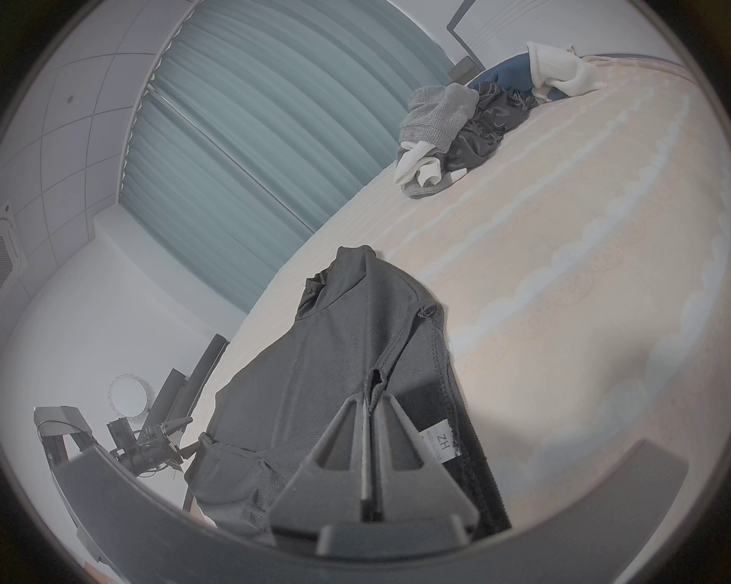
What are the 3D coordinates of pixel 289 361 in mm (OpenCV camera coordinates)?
(-98, 89, 239)

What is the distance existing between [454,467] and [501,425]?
0.028 m

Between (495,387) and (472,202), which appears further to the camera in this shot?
(472,202)

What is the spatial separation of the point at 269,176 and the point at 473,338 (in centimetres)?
184.8

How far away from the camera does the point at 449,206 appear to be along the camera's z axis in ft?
0.711

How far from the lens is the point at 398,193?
16.10 inches

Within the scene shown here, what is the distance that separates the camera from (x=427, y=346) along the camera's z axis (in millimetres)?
122

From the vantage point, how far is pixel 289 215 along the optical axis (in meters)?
1.610

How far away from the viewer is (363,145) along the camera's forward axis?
1244mm

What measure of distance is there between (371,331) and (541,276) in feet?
0.399

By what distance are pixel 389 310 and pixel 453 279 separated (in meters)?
0.056

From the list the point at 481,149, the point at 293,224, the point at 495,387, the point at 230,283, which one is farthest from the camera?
the point at 230,283

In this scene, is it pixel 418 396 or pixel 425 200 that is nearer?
pixel 418 396

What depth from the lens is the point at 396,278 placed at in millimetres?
177

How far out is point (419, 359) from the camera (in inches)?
4.76

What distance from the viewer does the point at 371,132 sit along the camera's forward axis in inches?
46.60

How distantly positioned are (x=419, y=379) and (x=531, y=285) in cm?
8.7

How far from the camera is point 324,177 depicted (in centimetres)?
140.0

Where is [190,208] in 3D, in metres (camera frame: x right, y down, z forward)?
(-1.780, -0.856, 1.496)

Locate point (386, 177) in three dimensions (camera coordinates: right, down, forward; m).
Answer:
(0.087, -0.473, 0.745)

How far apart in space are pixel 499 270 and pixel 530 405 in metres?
0.085

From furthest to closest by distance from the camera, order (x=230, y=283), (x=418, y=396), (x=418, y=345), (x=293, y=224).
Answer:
1. (x=230, y=283)
2. (x=293, y=224)
3. (x=418, y=345)
4. (x=418, y=396)

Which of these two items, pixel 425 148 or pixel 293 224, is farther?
pixel 293 224
